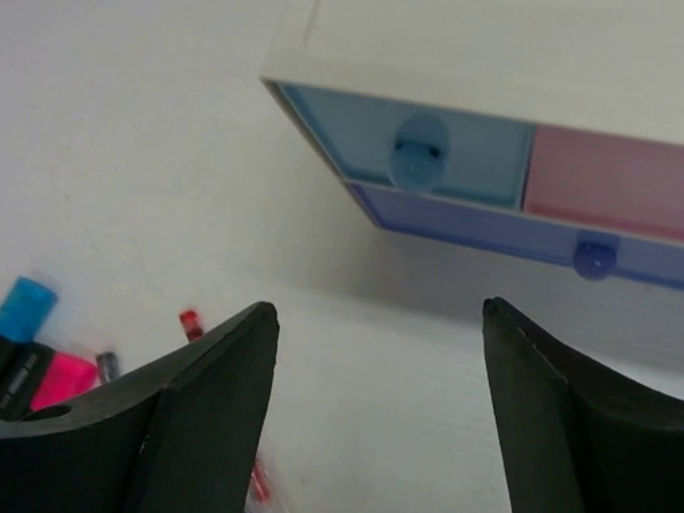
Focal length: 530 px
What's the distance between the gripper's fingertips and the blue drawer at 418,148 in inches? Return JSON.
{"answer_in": 2.2}
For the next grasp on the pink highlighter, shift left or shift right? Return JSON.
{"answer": "left"}
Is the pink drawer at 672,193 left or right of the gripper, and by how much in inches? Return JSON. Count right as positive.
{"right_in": 3.3}
